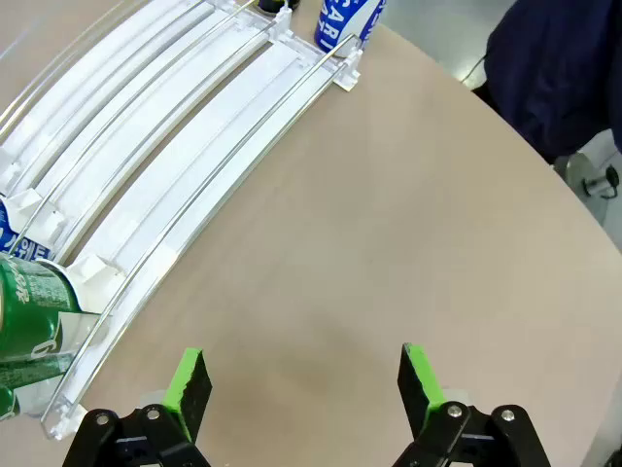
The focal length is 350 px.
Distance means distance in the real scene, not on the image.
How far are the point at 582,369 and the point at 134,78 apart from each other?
21.39 inches

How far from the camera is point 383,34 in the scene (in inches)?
12.61

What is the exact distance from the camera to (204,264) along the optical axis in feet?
0.812

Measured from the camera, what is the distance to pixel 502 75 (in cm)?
57.3

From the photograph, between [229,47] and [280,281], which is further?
[229,47]

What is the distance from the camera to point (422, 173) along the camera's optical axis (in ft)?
0.964

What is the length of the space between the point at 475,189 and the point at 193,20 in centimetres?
31.5

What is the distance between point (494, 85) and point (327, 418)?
68.6 cm

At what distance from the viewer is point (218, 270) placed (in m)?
0.248

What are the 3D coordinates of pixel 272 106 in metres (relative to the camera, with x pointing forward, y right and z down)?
(0.262, -0.031, -0.105)

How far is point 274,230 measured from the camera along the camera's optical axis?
0.262 metres

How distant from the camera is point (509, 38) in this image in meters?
0.524

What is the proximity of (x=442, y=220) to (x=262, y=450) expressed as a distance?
9.30 inches

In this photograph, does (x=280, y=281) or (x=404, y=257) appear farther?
(x=404, y=257)

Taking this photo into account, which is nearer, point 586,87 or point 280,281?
point 280,281

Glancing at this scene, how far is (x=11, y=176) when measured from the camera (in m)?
0.224

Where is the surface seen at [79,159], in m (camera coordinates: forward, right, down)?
(0.237, -0.188, -0.066)

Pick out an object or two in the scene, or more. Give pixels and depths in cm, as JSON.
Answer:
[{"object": "rack", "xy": [194, 145], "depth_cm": 26.0}, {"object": "green can", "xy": [30, 311], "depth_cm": 12.0}]
